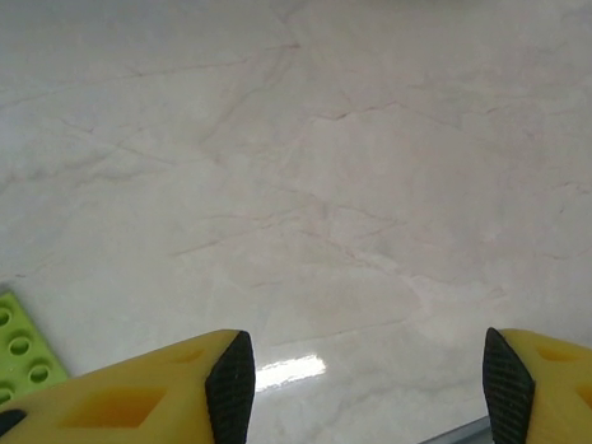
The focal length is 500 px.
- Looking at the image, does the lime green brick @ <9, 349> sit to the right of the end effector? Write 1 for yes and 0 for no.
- 0
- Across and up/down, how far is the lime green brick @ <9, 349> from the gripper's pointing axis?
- 16.0 centimeters to the left; 9.9 centimeters down
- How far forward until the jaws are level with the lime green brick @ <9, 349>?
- ~9.7 centimeters
